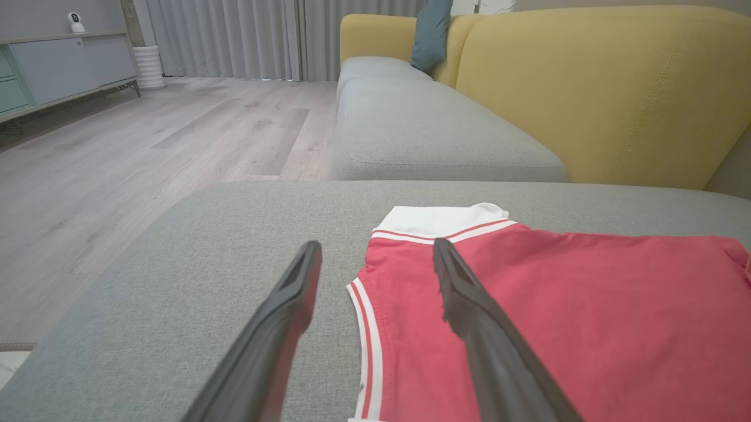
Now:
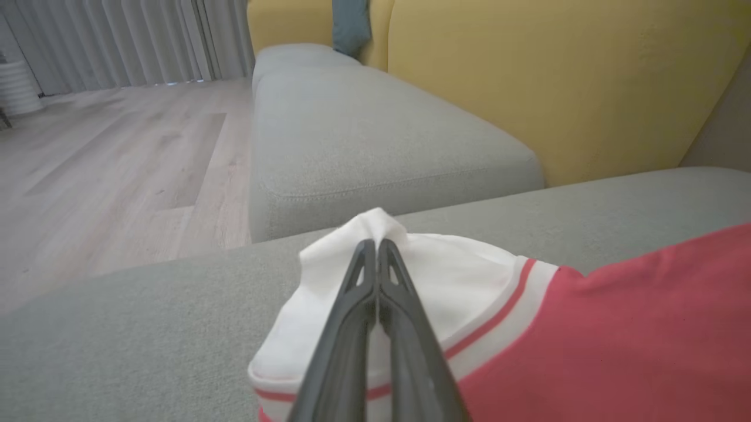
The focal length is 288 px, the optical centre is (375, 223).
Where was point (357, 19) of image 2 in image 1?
[435, 41]
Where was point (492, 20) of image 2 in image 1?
[547, 53]
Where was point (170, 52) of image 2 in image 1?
[270, 53]
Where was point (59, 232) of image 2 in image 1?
[179, 178]
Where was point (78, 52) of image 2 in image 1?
[197, 44]
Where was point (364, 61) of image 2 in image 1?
[435, 77]
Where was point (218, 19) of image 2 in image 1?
[314, 29]
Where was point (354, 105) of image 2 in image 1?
[420, 109]
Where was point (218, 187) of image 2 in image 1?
[298, 165]
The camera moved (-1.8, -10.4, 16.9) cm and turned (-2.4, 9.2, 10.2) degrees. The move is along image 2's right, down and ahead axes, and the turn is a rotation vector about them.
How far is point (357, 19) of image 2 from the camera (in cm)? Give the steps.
Same point in image 1: (435, 41)
Lens distortion: small
Corrected for the turn = (435, 41) rotated by (2.4, -9.2, -10.2) degrees = (355, 22)
Parallax in y = 22 - 19 = 3 px, too small to triangulate
Estimated depth ≈ 143.5 cm
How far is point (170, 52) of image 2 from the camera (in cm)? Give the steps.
Same point in image 1: (270, 53)
Lens distortion: too large to triangulate
Estimated depth ≈ 268.6 cm
